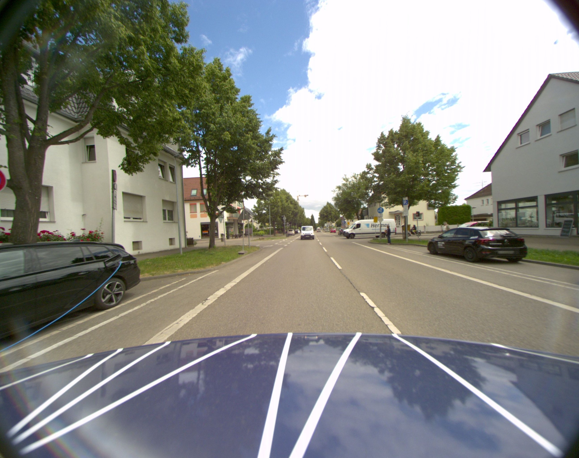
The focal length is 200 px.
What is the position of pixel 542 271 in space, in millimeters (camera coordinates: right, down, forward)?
(8508, 1371, 6882)

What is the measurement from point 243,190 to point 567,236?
73.5ft

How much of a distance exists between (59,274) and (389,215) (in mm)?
39356

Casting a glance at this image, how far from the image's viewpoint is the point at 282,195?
4477 centimetres

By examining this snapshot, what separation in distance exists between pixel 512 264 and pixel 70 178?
68.7ft

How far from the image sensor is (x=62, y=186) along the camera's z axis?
10310 mm

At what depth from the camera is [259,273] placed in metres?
7.89

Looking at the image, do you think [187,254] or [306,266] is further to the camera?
[187,254]

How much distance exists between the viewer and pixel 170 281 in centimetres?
697

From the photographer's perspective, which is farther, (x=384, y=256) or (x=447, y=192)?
(x=447, y=192)

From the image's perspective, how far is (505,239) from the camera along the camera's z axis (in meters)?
7.58

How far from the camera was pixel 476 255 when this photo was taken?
7.97 m

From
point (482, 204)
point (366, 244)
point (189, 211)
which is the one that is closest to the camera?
point (366, 244)

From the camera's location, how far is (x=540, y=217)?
1533cm

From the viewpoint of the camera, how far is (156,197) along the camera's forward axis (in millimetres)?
14489

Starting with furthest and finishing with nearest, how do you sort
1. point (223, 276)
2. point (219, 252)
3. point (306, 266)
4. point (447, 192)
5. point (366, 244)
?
point (366, 244) → point (447, 192) → point (219, 252) → point (306, 266) → point (223, 276)

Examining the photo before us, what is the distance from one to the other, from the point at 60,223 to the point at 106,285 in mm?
9977

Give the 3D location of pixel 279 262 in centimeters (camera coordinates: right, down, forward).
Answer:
(-55, 159, 1036)

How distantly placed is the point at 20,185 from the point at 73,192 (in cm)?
794

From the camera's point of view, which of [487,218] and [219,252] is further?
[487,218]

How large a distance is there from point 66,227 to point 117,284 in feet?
32.4

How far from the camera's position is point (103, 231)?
11.1m

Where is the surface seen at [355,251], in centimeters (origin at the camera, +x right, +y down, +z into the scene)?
(442, 139, 1379)
